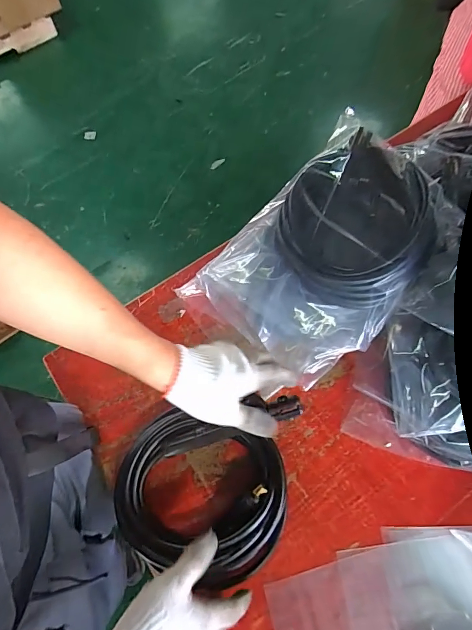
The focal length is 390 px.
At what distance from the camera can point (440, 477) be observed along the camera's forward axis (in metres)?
0.537

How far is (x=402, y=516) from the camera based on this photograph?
0.521 m

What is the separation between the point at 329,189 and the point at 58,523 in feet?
1.814

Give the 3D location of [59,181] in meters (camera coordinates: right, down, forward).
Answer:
(-0.851, -0.643, 1.874)

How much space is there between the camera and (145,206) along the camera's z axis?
1.731 metres

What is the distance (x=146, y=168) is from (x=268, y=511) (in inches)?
65.35

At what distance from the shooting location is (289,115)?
6.064 feet

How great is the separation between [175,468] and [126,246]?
1.256 metres

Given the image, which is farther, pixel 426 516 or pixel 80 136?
pixel 80 136

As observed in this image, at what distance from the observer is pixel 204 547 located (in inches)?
17.18

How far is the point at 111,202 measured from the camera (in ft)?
5.813

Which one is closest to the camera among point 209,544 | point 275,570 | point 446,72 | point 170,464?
point 209,544

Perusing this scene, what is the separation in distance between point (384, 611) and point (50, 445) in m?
0.451

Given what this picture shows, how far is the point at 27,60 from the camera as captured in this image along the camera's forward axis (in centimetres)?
204.4

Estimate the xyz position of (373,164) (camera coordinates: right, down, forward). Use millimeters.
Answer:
(199, -219, 564)

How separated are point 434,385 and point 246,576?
0.348m

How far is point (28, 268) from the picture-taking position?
0.353 meters

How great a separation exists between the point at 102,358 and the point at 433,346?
0.428m

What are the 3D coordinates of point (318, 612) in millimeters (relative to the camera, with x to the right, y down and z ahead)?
(103, 371, 484)

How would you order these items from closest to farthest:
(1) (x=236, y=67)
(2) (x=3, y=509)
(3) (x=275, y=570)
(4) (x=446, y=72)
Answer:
(2) (x=3, y=509), (3) (x=275, y=570), (4) (x=446, y=72), (1) (x=236, y=67)

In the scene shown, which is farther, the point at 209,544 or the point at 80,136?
the point at 80,136

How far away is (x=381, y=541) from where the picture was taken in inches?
20.12

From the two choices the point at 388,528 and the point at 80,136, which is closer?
the point at 388,528
